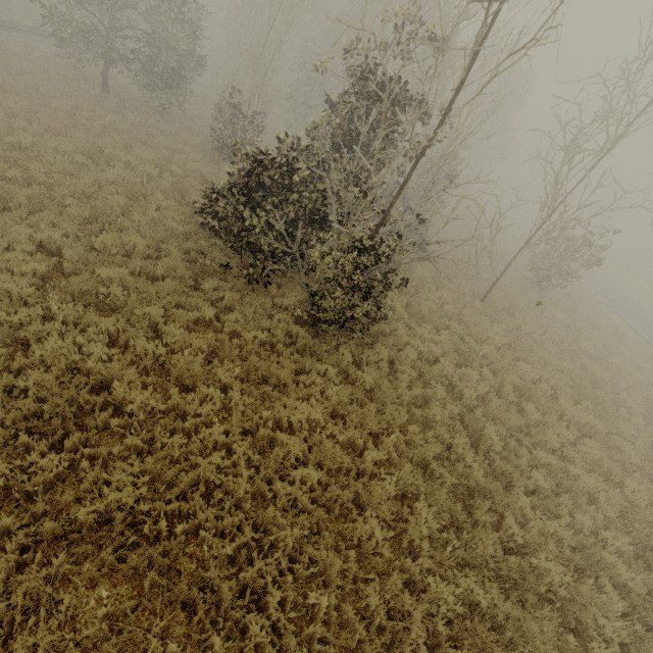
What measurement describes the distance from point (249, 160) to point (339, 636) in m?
8.83

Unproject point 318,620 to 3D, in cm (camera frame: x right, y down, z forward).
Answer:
(-9, 364, 404)

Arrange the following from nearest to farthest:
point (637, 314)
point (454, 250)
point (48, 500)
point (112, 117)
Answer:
point (48, 500), point (112, 117), point (454, 250), point (637, 314)

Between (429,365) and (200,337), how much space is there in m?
6.46

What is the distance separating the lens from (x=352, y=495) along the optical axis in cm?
522

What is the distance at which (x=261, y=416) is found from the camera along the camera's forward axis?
631cm

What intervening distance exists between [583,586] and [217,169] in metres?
18.1

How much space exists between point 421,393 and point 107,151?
13916 millimetres

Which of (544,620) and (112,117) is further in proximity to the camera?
(112,117)

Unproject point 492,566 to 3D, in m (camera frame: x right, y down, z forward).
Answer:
(2.61, 3.78, 5.14)

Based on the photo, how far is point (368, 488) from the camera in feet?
18.0

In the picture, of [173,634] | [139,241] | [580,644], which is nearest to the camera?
[173,634]

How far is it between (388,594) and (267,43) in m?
26.5

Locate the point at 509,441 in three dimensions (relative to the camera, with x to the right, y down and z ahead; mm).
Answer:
(4549, 2851, 8109)

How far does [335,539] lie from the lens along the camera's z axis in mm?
5062

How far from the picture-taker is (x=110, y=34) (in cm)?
1708

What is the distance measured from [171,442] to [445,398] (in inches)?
266

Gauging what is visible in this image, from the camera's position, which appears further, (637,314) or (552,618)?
(637,314)

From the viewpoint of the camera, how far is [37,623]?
11.0 feet

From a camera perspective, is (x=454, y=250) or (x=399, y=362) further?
(x=454, y=250)

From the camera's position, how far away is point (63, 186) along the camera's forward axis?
377 inches

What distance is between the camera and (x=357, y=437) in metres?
6.33

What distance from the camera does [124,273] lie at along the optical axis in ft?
23.8
